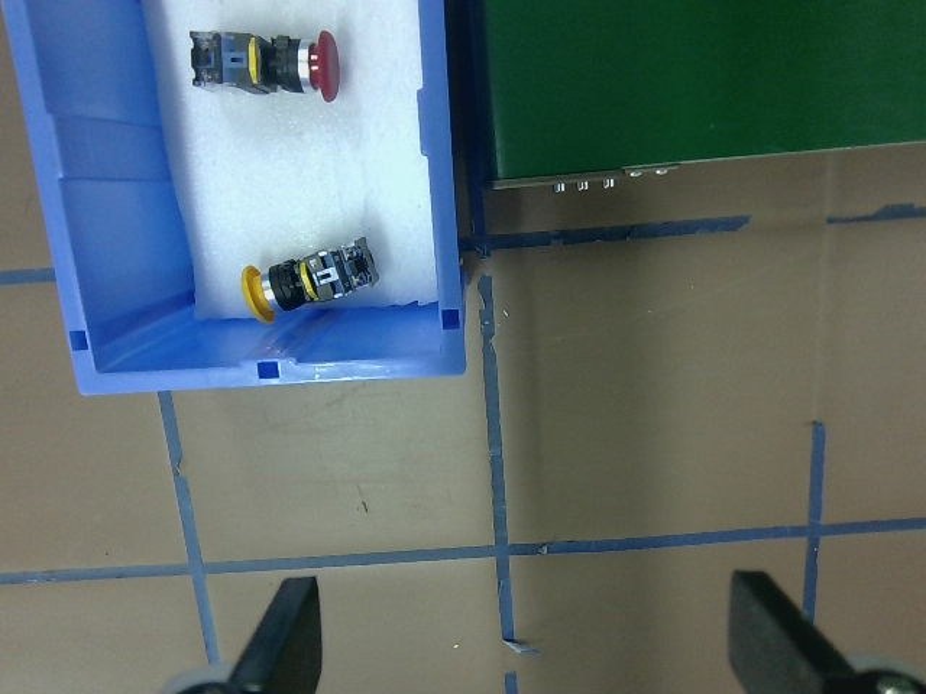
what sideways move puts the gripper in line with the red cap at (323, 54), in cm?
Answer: 9.4 centimeters left
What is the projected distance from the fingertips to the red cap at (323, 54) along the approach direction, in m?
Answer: 0.243 meters
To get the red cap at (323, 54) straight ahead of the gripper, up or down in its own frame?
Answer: up
